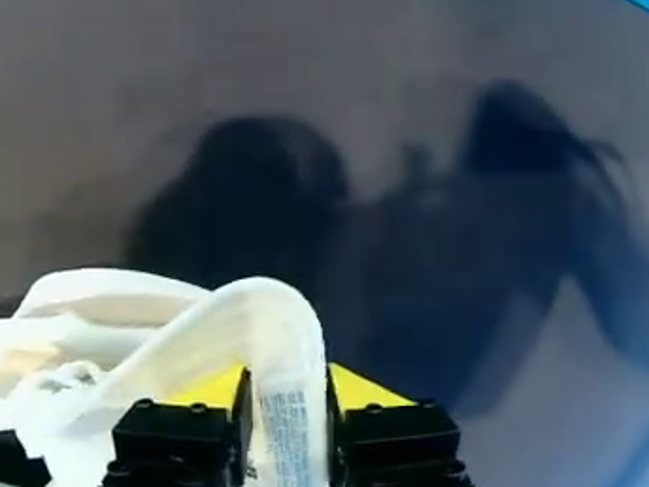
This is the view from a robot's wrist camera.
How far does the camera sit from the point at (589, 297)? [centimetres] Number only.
22.5
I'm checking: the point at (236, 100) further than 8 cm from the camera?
yes
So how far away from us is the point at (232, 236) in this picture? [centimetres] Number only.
16.4
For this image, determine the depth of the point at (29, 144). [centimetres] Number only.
13.6
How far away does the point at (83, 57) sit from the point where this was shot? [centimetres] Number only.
13.8
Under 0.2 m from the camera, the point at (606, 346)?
no
